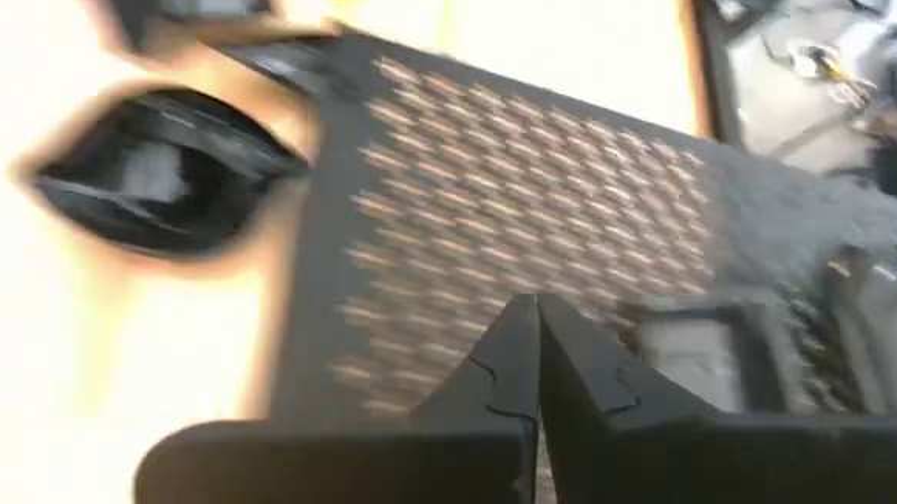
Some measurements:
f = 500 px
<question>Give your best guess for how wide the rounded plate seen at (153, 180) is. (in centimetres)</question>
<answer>8.3 centimetres</answer>
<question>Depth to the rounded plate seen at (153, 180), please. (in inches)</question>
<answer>9.0 inches</answer>
